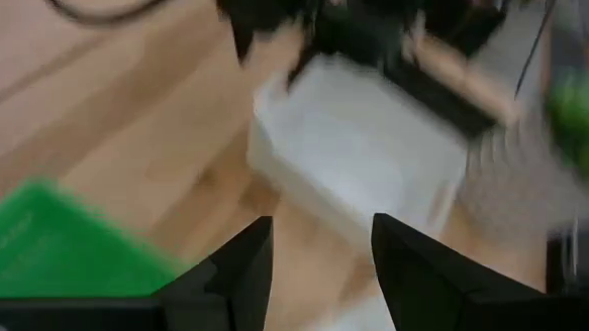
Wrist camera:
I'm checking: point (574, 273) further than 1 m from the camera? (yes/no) No.
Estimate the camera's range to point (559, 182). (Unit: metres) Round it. 0.32 m.
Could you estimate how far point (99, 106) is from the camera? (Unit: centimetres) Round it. 32 cm.
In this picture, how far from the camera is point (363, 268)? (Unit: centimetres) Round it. 33 cm.
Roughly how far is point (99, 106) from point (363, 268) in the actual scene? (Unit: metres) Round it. 0.31 m.
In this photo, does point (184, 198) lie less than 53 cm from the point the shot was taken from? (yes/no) Yes.
